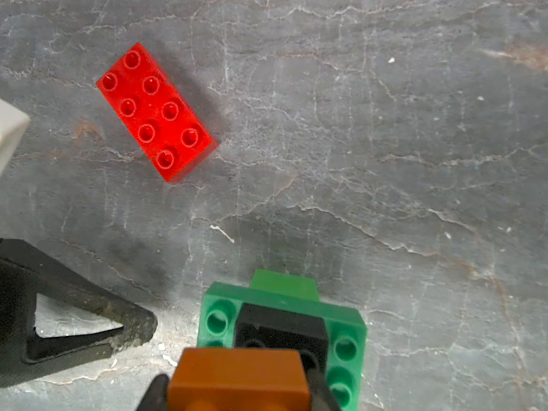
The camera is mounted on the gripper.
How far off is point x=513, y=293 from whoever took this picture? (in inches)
7.7 in
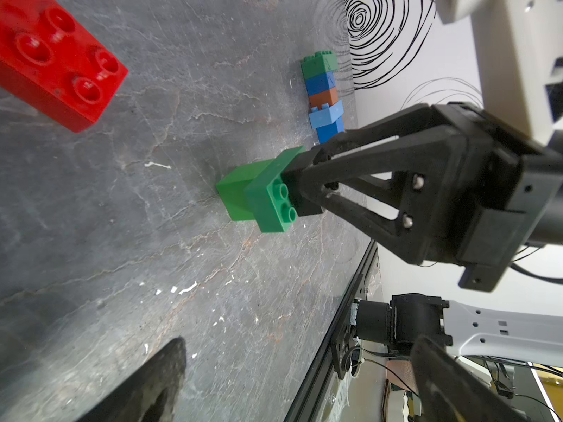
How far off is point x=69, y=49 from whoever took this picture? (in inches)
3.9 in
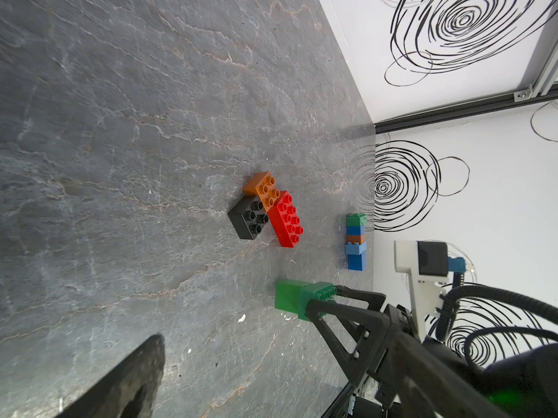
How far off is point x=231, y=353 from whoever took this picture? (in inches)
9.2 in
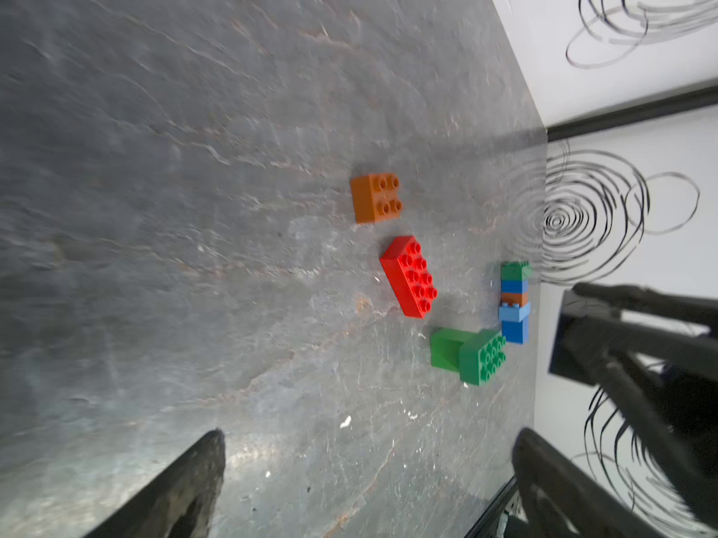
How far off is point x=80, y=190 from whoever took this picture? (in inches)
4.6 in
